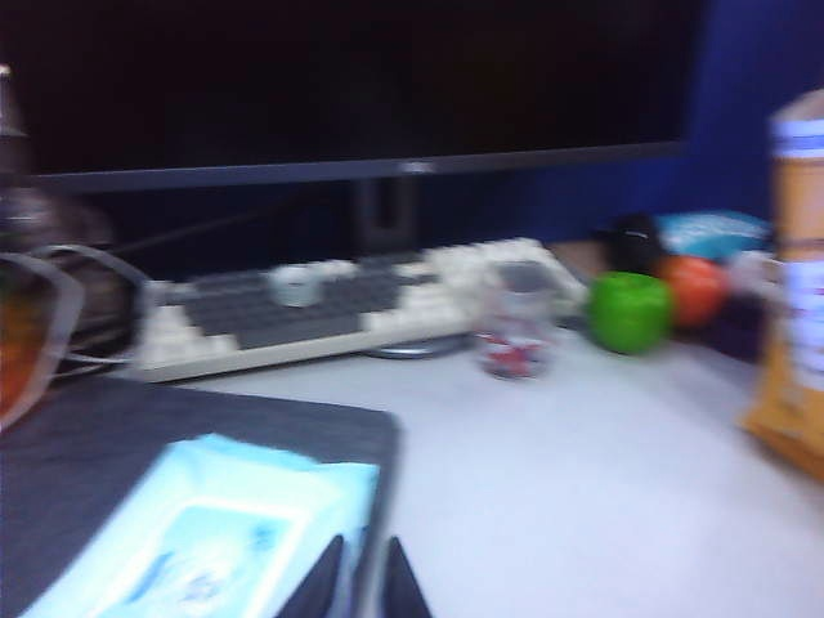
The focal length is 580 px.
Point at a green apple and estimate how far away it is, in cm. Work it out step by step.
Pixel: (631, 303)
Edge pixels: (625, 352), (635, 274)
Apparent size = √((635 - 625)² + (352 - 274)²) = 79 px
True size ≈ 7.8 cm
Distance from the camera = focal length × true size / apparent size = 580 × 7.8 / 79 = 57.3 cm
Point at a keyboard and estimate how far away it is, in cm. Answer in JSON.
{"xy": [222, 322], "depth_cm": 54.7}
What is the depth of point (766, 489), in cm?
41.3
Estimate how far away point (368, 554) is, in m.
0.348
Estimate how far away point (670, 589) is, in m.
0.338
